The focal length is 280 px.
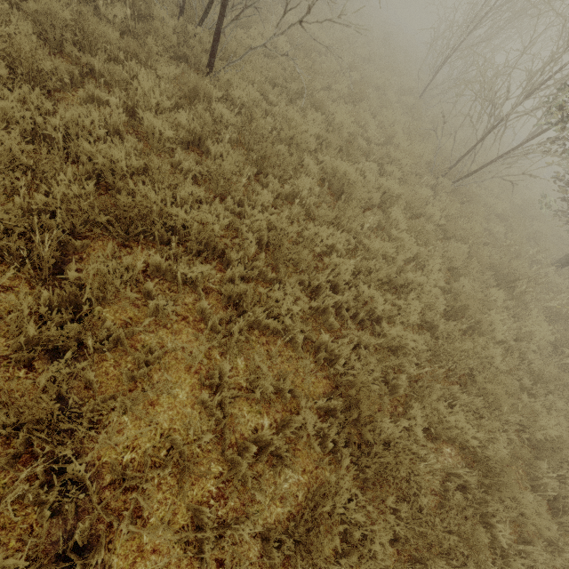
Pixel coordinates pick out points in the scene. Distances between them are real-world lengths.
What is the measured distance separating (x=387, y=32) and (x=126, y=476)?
86.4 feet

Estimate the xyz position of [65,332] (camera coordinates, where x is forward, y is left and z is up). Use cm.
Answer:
(231, 178, -39)

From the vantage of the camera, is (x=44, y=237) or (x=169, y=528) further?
(x=44, y=237)

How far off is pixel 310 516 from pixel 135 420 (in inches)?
68.7

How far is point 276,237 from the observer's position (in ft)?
14.5

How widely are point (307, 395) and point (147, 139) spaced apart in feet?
14.0

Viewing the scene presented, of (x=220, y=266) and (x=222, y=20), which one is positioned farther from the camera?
(x=222, y=20)

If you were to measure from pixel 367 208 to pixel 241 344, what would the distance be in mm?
4857

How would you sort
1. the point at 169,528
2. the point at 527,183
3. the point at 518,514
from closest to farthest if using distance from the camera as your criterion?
1. the point at 169,528
2. the point at 518,514
3. the point at 527,183

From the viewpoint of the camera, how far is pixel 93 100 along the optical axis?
442cm

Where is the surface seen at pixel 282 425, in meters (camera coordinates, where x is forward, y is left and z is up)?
(3.05, 0.02, -1.51)

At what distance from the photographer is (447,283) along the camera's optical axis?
6.13m

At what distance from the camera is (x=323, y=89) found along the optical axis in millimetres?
8875

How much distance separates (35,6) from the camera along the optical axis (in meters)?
4.09

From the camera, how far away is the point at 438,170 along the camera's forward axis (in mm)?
8797

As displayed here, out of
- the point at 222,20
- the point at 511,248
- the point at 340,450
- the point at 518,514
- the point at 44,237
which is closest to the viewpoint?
the point at 44,237

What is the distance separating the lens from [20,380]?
93.3 inches

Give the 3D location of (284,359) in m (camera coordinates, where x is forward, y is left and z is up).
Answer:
(3.58, -0.01, -0.94)

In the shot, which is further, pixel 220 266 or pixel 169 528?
pixel 220 266

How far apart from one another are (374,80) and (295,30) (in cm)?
374

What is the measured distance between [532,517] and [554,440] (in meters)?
2.06

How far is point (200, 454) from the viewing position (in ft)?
8.73

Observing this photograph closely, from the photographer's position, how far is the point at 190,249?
3613 millimetres
